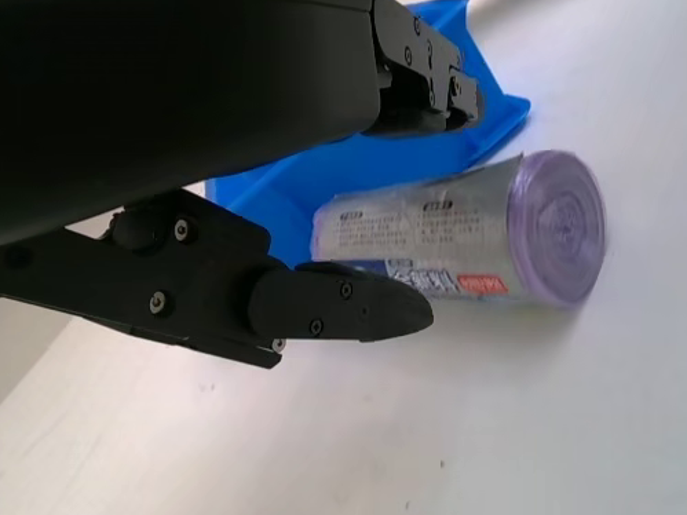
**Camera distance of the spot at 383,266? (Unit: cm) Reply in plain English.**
The spot at 383,266 appears at a camera distance of 20.7 centimetres.

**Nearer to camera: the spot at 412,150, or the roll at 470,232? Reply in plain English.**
In the depth comparison of the spot at 412,150 and the roll at 470,232, the closer one is the roll at 470,232.

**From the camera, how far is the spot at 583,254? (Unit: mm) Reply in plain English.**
The distance from the camera to the spot at 583,254 is 177 millimetres.

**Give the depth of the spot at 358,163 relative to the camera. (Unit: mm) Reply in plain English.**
In this image, the depth of the spot at 358,163 is roughly 257 millimetres.

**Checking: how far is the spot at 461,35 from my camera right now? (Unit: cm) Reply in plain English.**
The spot at 461,35 has a depth from the camera of 24.4 centimetres.

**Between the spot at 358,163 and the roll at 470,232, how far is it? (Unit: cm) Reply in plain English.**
A straight line from the roll at 470,232 to the spot at 358,163 would be 9.7 centimetres long.

